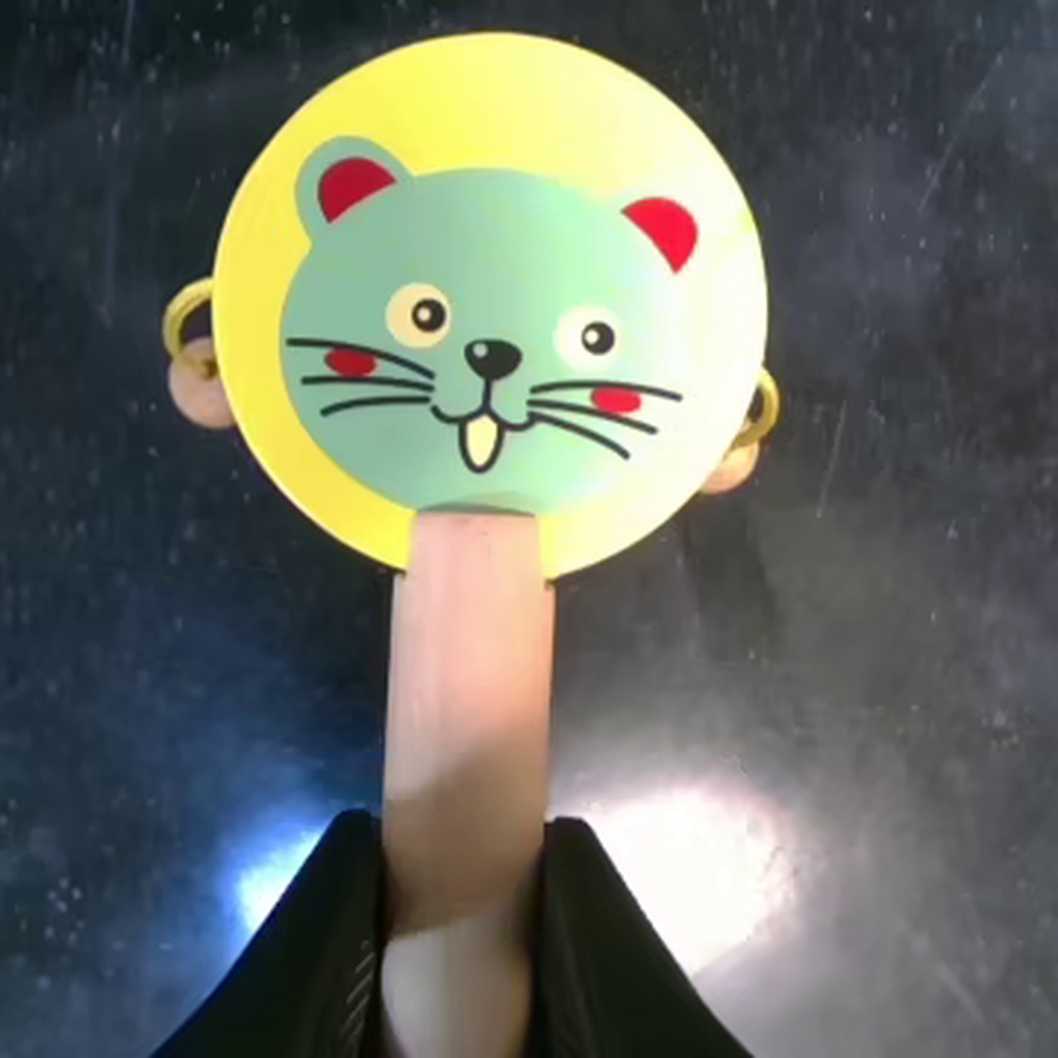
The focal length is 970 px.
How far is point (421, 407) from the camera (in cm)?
8.6
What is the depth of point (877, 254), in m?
0.227
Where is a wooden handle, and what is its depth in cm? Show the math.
Pixel: (474, 601)
Opposite edges: (387, 783), (546, 789)
Size in pixels = sqrt((546 - 387)^2 + (789 - 783)^2) = 159 px
Real size ≈ 1.4 cm
Distance = focal length * real size / size in pixels = 970 * 1.4 / 159 = 8.5 cm
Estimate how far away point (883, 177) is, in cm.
22.9
